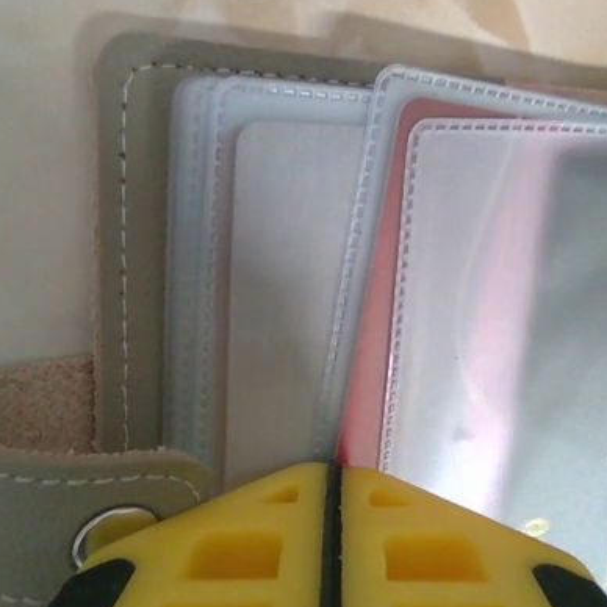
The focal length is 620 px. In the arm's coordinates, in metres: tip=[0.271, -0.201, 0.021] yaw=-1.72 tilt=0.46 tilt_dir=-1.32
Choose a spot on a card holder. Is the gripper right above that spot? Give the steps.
Card holder: pixel (133, 237)
Going straight down, the gripper lands at: (306, 460)
Gap right in the picture ≈ -0.025 m
Gap up in the picture ≈ 0.042 m
Picture right, in the arm's axes = (cos(yaw), sin(yaw)) = (cos(-1.72), sin(-1.72)) = (-0.149, -0.989)
Picture up, in the arm's axes = (-sin(yaw), cos(yaw)) = (0.989, -0.149)
Move = gap right × picture right + gap up × picture up = -0.025 × (-0.149, -0.989) + 0.042 × (0.989, -0.149) = (0.045, 0.018) m
Target = tip + move = (0.271, -0.201) + (0.045, 0.018) = (0.316, -0.183) m
Distance to move = √(0.045² + 0.018²) = 0.048 m
Lined up (within 0.02 m)? 0.048 ≥ 0.02, so no
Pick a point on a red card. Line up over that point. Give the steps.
Red card: pixel (373, 362)
Going straight down, the gripper lands at: (306, 460)
Gap right in the picture ≈ 0.006 m
Gap up in the picture ≈ 0.022 m
Picture right, in the arm's axes = (cos(yaw), sin(yaw)) = (cos(-1.72), sin(-1.72)) = (-0.149, -0.989)
Picture up, in the arm's axes = (-sin(yaw), cos(yaw)) = (0.989, -0.149)
Move = gap right × picture right + gap up × picture up = 0.006 × (-0.149, -0.989) + 0.022 × (0.989, -0.149) = (0.021, -0.009) m
Target = tip + move = (0.271, -0.201) + (0.021, -0.009) = (0.292, -0.210) m
Distance to move = √(0.021² + (-0.009)²) = 0.023 m
Lined up before moving (within 0.02 m)? 0.023 ≥ 0.02, so no
